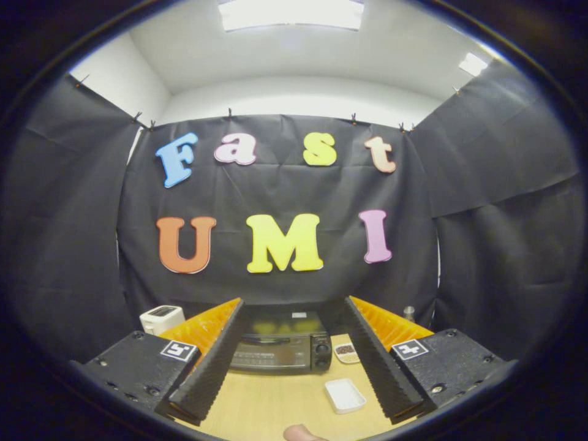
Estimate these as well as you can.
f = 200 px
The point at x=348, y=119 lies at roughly 126 centimeters from the camera.
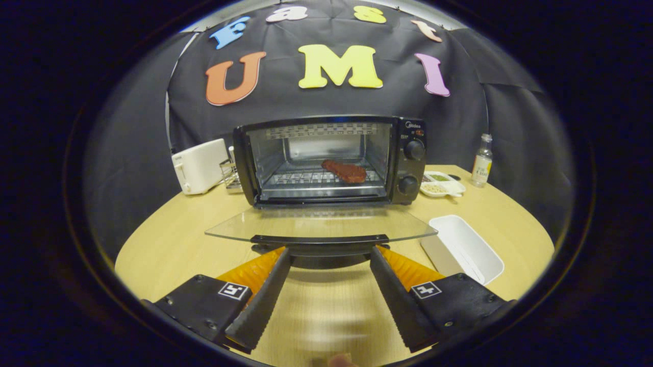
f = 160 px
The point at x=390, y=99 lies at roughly 58 centimeters from the camera.
